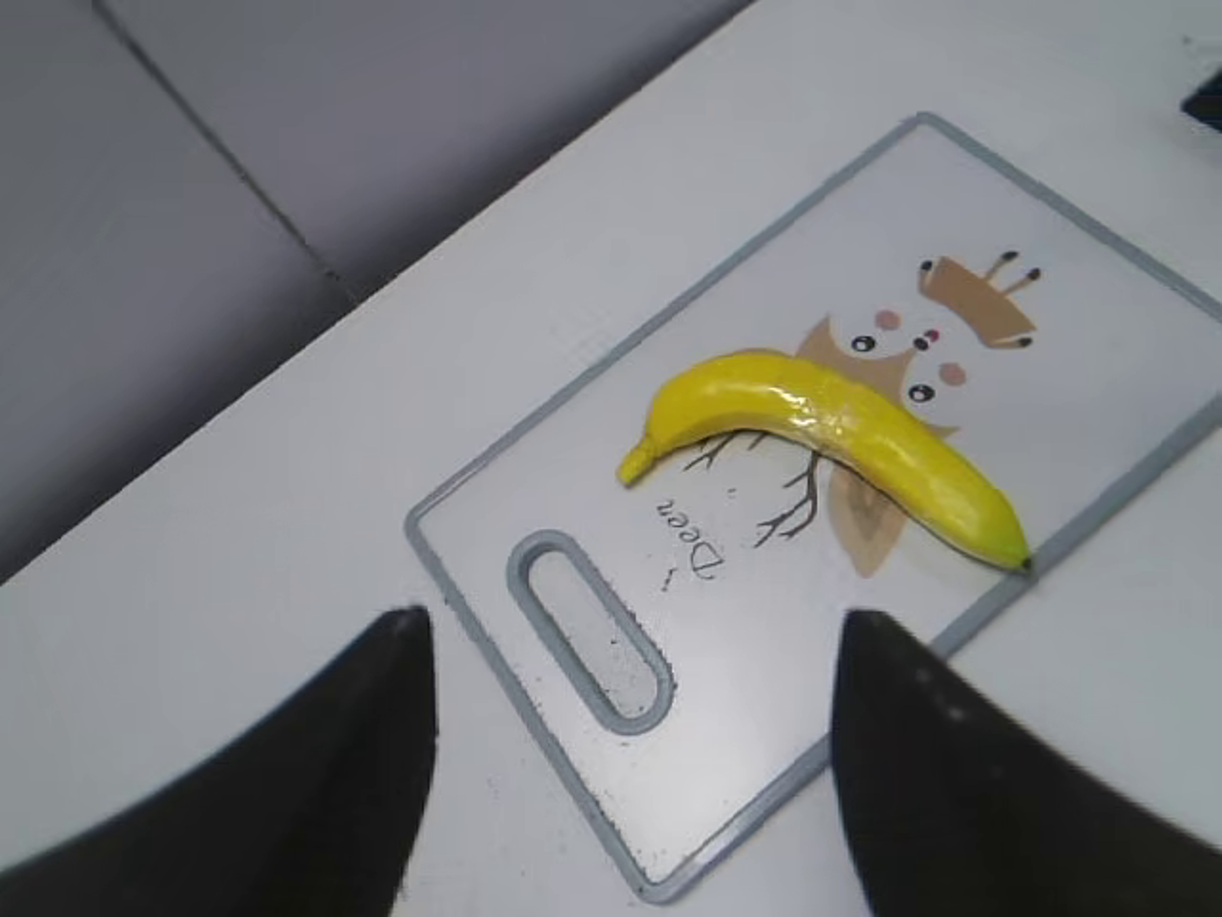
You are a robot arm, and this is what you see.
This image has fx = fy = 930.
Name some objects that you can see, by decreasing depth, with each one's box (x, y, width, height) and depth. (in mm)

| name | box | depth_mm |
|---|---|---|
| white cutting board | [407, 115, 815, 787] | 429 |
| yellow banana | [619, 352, 410, 217] | 420 |

